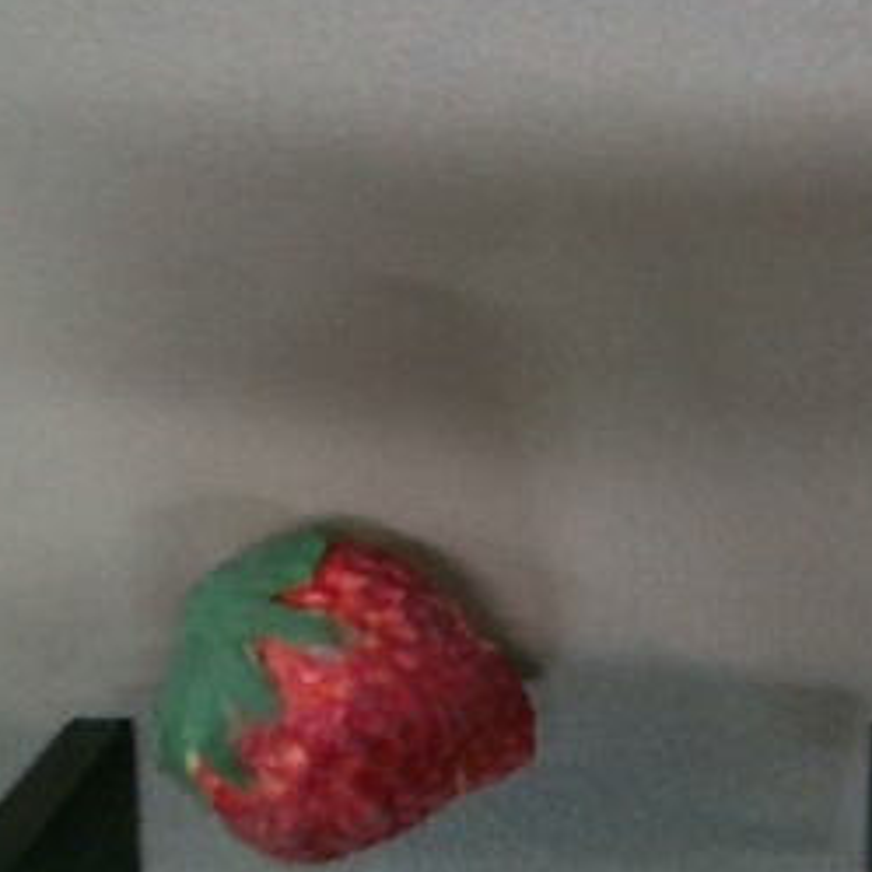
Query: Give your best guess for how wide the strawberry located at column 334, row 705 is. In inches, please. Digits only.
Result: 1.3
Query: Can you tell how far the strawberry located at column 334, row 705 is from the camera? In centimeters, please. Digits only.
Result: 13.0
